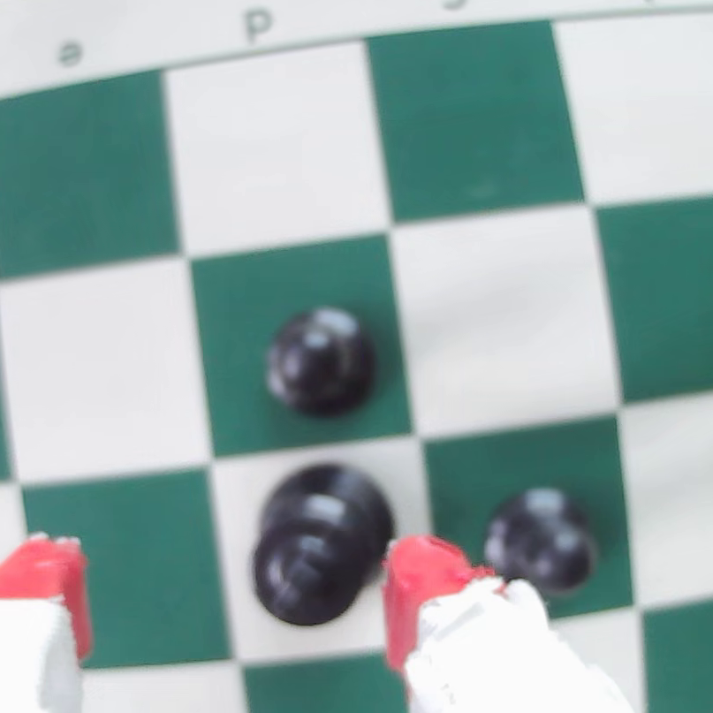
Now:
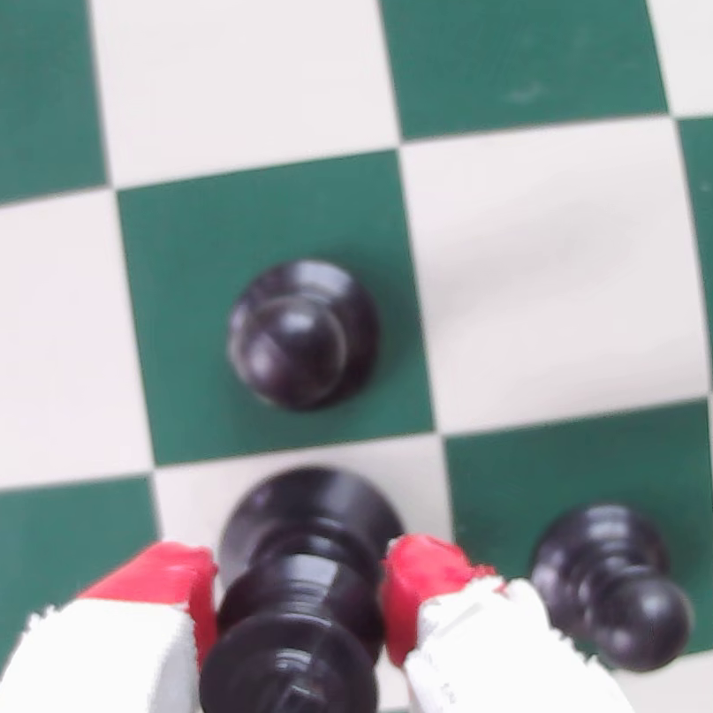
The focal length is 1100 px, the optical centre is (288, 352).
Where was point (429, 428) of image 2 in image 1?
[411, 432]
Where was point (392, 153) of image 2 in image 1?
[385, 234]
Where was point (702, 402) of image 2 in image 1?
[614, 415]
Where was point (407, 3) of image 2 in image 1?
[398, 127]
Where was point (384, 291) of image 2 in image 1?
[379, 332]
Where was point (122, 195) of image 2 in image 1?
[193, 262]
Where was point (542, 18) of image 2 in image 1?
[495, 136]
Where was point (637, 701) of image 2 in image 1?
[572, 644]
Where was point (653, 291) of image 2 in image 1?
[575, 333]
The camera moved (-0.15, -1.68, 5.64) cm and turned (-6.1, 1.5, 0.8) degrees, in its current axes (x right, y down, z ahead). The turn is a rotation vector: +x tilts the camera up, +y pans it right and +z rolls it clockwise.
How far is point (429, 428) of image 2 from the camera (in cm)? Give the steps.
Match in image 1: (411, 432)
Lens distortion: small
Corrected for the turn = (411, 432) rotated by (6.1, -1.5, -0.8) degrees = (382, 313)
Parallax in y = 313 - 428 = -115 px
Pixels from centre = 313 - 352 = -39 px
Depth = (focal length * move down - pixels from centre * move ahead) / parallax = (1100 * (-1.68) - (-39) * 5.64) / (-115) = (-1848 - (-219.96)) / (-115) = -1628.04 / (-115) = 14.2 cm
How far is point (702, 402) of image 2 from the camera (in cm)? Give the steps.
Match in image 1: (614, 415)
Lens distortion: too large to triangulate
Depth by eye ≈ 14.0 cm
